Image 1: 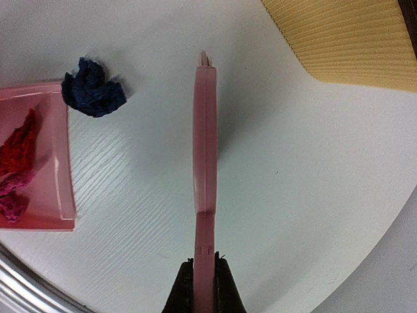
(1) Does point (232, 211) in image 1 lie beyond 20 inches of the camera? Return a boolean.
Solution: false
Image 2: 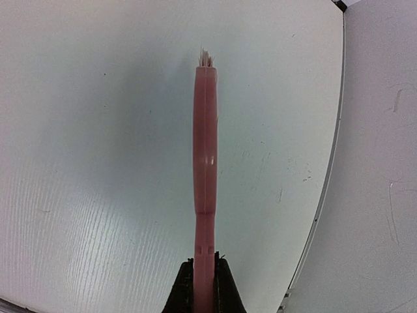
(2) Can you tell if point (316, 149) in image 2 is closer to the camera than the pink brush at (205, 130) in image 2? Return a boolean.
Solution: false
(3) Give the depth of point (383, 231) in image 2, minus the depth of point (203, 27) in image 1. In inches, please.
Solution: 2.1 inches
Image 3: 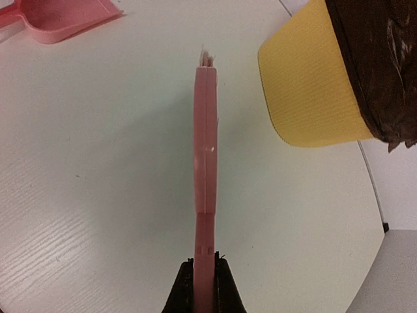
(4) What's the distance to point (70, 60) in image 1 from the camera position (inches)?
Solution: 6.6 inches
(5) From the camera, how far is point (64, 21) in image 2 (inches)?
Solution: 7.7 inches
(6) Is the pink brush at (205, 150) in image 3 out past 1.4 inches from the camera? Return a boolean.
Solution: true
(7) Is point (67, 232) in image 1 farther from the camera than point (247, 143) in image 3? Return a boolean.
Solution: false
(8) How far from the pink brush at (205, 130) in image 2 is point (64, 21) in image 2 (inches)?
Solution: 9.7 inches
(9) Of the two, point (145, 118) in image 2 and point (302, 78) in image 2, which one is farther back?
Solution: point (302, 78) in image 2
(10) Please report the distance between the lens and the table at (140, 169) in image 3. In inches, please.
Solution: 9.4 inches
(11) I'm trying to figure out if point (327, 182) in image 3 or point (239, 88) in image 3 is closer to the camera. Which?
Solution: point (239, 88) in image 3
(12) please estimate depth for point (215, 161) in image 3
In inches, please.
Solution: 3.4 inches
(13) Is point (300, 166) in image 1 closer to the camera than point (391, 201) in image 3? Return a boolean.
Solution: true
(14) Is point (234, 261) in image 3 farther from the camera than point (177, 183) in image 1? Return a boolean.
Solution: true
